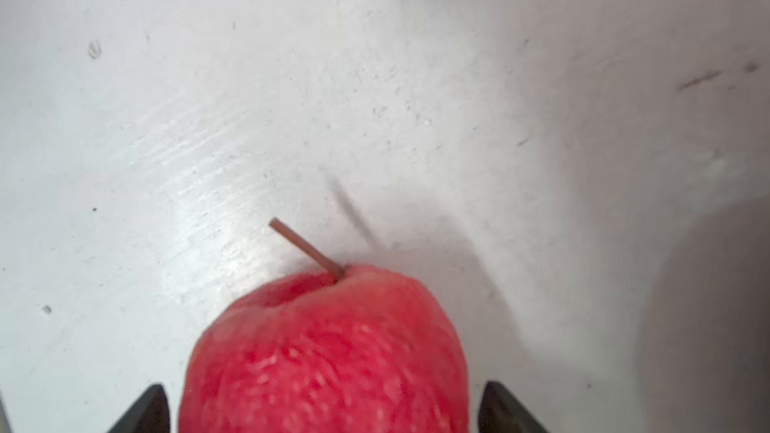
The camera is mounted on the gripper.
I need the distance from the fingertips to the apple.
=> Roughly 33 mm
